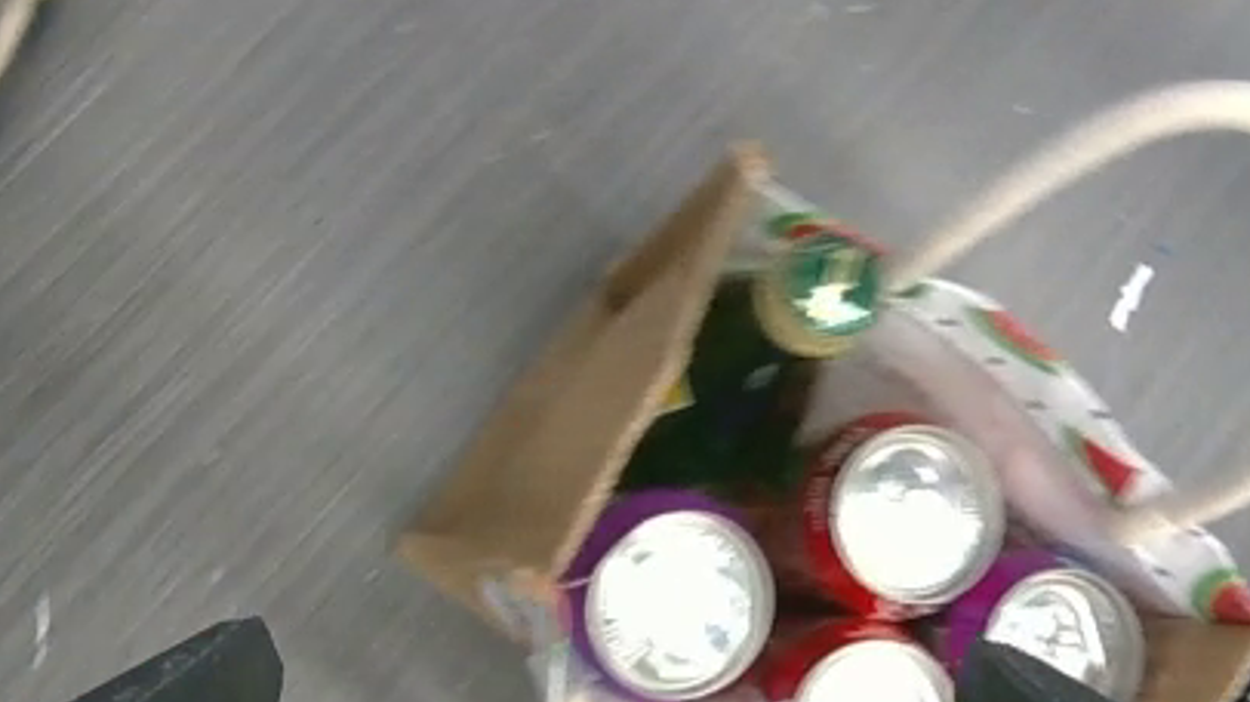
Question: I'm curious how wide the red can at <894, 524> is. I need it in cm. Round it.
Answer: 6 centimetres

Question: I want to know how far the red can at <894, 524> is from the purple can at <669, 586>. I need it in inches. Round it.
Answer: 3 inches

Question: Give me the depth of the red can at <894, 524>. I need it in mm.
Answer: 363 millimetres

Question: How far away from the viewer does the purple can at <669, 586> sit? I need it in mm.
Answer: 347 millimetres

